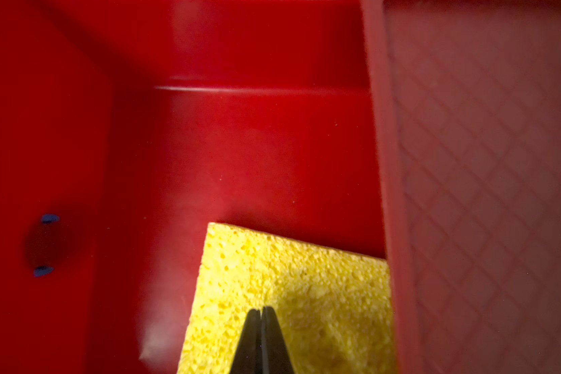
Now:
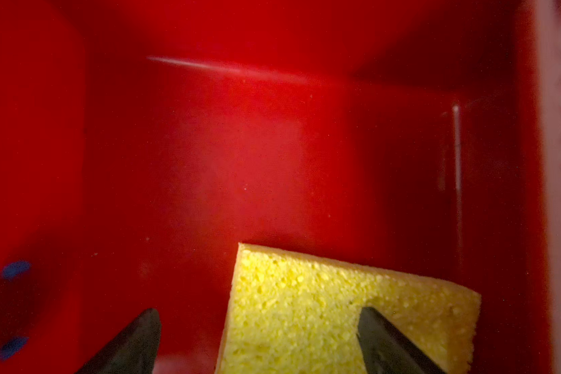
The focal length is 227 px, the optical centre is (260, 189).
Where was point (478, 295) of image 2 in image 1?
moved
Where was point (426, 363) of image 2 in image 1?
on the gripper
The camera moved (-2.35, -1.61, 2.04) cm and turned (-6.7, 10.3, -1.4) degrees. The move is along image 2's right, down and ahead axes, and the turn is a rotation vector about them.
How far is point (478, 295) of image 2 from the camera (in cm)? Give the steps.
Same point in image 1: it moved, so can't triangulate
Estimated depth ~ 9.9 cm
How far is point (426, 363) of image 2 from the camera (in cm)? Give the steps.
Same point in image 1: it moves with the camera, so can't triangulate
Estimated depth ~ 6.5 cm
